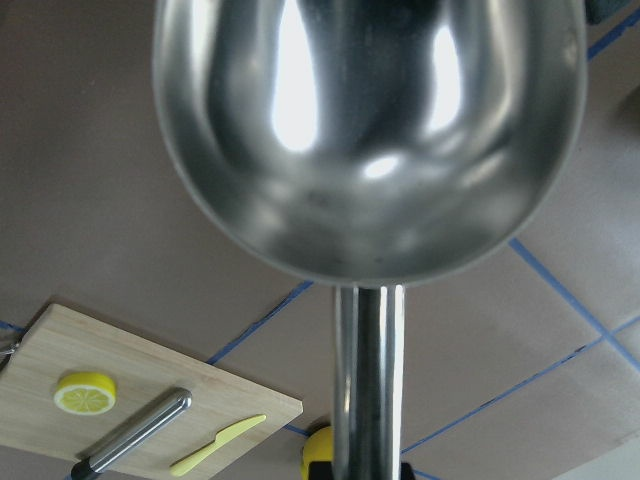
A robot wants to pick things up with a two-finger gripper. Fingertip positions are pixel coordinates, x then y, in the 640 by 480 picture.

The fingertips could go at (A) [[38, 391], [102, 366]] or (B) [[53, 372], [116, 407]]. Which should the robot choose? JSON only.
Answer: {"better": "B", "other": "slips"}

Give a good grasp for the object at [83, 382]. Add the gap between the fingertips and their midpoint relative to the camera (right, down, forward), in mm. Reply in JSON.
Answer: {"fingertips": [[46, 386], [125, 394]], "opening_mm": 80, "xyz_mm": [-253, 165, 500]}

